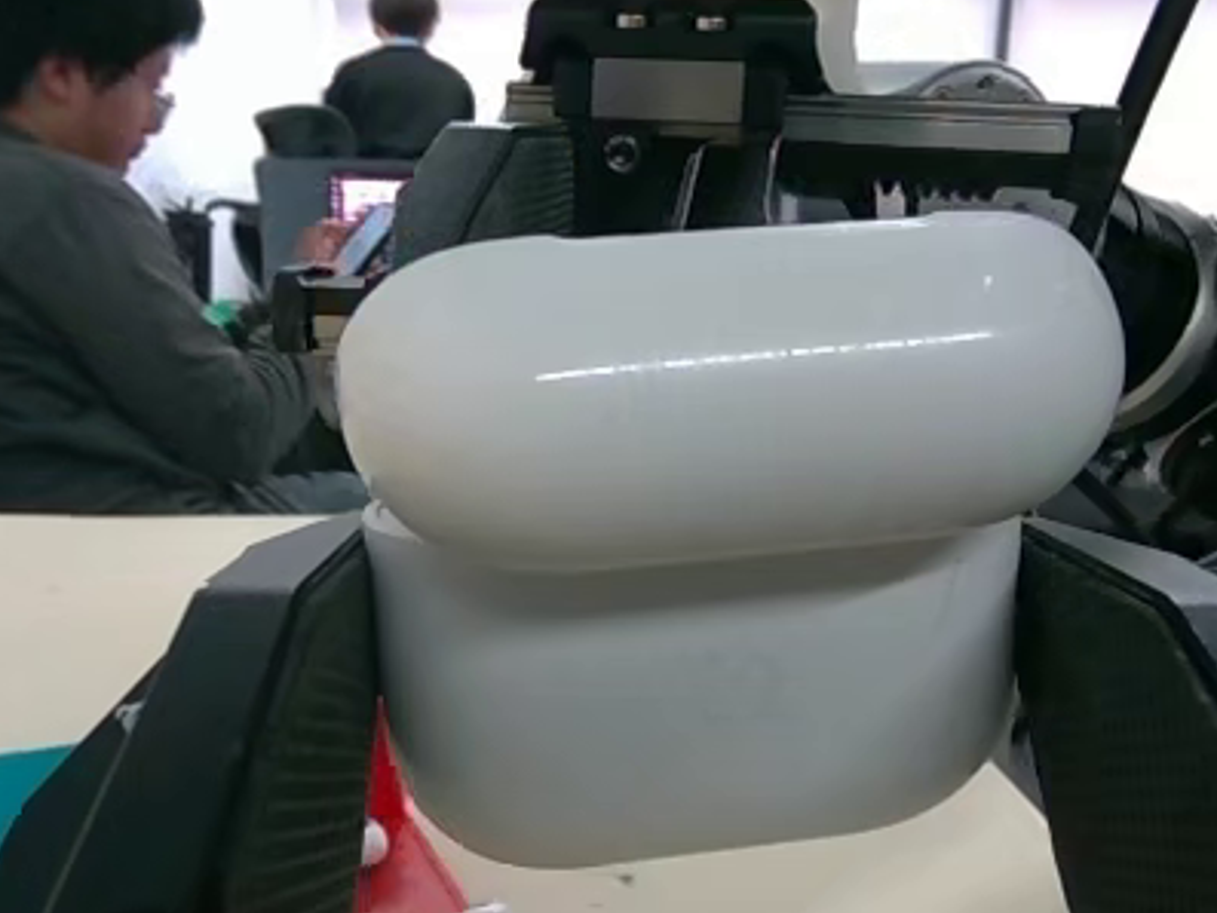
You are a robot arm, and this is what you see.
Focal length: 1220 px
the case at (700, 534) depth (m) = 0.081
the case at (700, 534)_width (m) = 0.049
